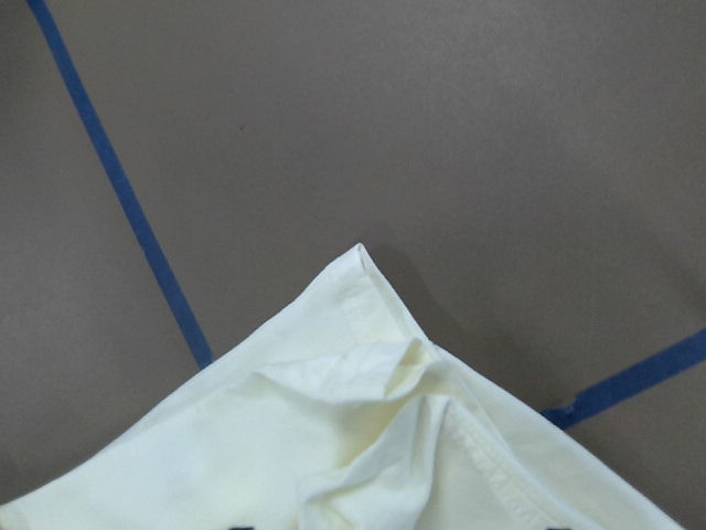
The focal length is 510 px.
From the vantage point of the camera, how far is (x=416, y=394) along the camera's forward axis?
0.637 feet

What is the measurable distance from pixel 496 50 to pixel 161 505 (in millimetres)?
253

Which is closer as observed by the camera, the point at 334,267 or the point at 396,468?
the point at 396,468

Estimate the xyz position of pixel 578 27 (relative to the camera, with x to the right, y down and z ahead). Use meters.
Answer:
(0.093, -0.098, 0.211)

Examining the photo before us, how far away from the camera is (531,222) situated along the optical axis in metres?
0.210

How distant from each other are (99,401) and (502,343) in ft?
0.675

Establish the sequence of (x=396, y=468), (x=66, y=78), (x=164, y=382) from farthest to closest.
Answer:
(x=66, y=78) > (x=164, y=382) > (x=396, y=468)

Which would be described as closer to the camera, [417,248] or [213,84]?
[417,248]

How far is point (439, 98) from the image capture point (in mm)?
226

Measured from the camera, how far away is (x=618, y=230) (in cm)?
20.0

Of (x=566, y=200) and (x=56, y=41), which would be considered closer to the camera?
(x=566, y=200)

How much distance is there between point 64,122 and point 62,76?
27 millimetres

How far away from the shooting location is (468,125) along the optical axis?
0.727ft

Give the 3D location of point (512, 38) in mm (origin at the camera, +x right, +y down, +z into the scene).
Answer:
(68, -97, 219)

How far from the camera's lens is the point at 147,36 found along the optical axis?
27.7cm

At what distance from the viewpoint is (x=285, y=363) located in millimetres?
219

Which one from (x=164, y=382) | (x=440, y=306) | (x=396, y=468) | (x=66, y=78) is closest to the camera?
(x=396, y=468)

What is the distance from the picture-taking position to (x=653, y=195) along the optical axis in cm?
19.8

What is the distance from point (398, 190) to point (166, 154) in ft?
0.417

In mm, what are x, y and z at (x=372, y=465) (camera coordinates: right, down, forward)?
(7, 75, 189)

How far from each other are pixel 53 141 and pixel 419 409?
9.94 inches

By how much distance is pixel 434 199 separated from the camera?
223 millimetres

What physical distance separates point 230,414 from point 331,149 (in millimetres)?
129
